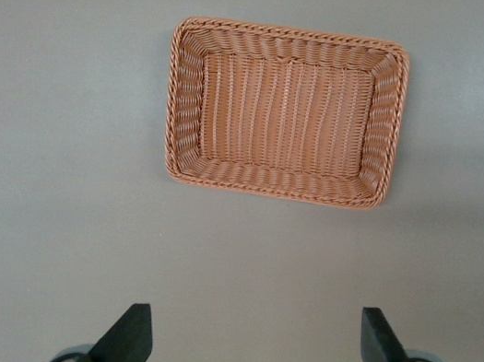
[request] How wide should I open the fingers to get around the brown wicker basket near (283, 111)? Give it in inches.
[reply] 9.6 inches
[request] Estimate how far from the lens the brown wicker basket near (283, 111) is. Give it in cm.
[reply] 58.2 centimeters
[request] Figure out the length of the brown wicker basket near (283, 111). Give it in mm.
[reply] 343 millimeters
